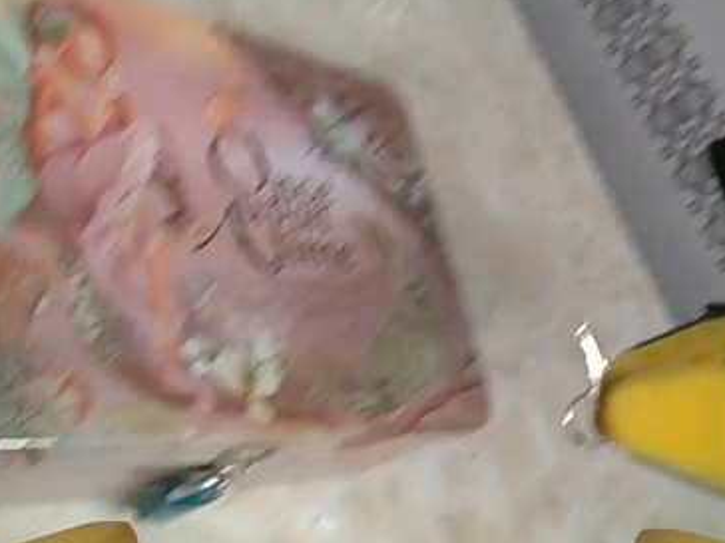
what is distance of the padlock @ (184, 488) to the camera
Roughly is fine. about 27cm
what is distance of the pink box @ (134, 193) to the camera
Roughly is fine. about 26cm
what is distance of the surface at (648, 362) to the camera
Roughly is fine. about 23cm
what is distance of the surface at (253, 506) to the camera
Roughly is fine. about 34cm
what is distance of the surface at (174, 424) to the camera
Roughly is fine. about 24cm
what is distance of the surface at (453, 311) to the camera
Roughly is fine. about 35cm
